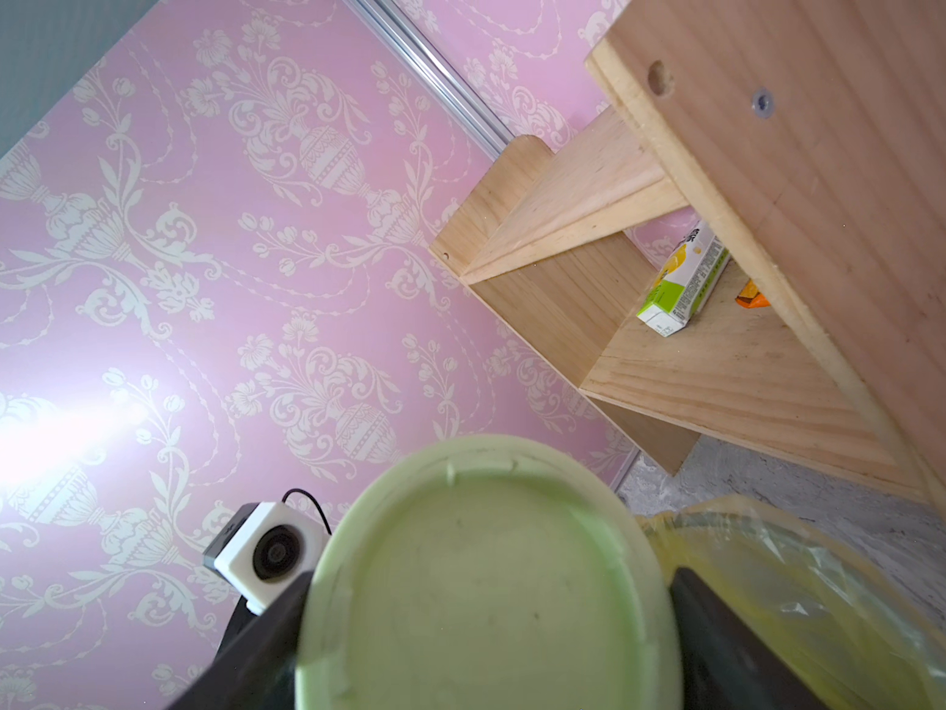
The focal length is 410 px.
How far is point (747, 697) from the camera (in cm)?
6.5
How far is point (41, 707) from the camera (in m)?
0.55
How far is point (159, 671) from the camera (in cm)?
59.0
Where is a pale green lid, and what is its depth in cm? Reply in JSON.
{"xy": [490, 607], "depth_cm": 8.4}
